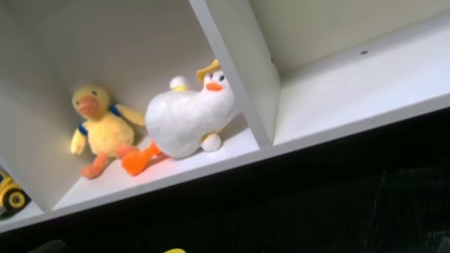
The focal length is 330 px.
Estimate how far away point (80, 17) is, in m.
0.454
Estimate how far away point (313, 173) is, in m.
0.397
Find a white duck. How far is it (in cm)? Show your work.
Position in the image: (188, 114)
Opposite edges: (162, 93), (188, 154)
Span in the image = √((188 - 162)² + (154 - 93)²) = 66 px
True span ≈ 7.4 cm
Distance from the camera = focal length × true span / span in the image = 330 × 7.4 / 66 = 37.0 cm
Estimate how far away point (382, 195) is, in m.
0.321
